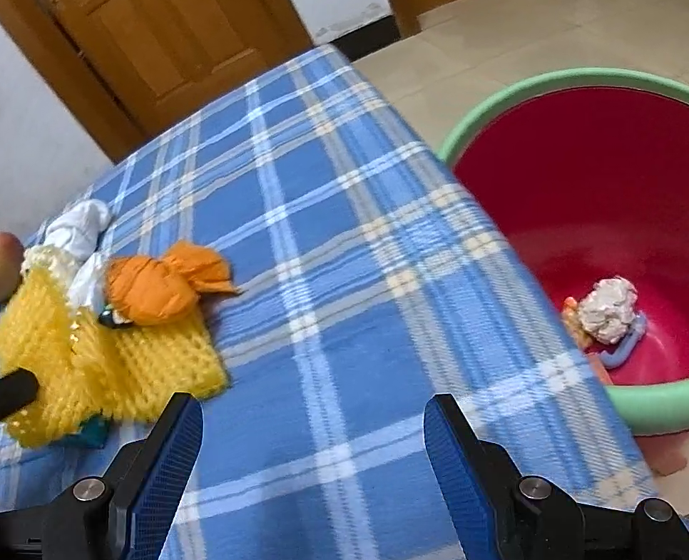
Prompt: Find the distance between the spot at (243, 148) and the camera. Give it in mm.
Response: 325 mm

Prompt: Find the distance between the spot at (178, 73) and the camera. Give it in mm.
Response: 1738 mm

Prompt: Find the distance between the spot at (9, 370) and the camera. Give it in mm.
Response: 176 mm

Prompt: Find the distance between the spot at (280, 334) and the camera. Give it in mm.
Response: 197 mm

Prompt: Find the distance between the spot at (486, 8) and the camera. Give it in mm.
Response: 1620 mm

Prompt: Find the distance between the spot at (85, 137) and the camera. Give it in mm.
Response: 1547 mm

